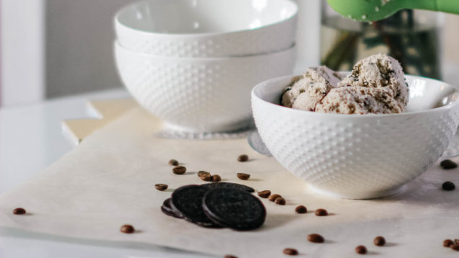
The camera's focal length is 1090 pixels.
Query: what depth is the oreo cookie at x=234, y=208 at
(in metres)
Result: 0.697 metres
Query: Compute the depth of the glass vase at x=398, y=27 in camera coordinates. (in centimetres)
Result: 93.4 centimetres
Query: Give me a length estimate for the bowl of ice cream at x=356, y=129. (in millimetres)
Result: 131 millimetres
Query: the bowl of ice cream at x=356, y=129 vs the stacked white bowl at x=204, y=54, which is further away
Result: the stacked white bowl
